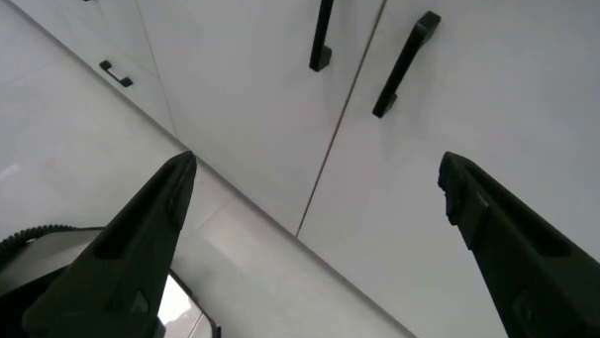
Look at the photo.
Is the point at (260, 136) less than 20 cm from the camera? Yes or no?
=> No
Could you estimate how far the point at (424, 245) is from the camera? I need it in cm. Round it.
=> 43 cm
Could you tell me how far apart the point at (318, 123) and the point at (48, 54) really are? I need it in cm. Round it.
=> 108 cm
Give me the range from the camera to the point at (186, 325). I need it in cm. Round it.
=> 50 cm
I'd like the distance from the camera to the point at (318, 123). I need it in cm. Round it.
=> 41 cm
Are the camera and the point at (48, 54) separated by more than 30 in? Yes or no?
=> Yes
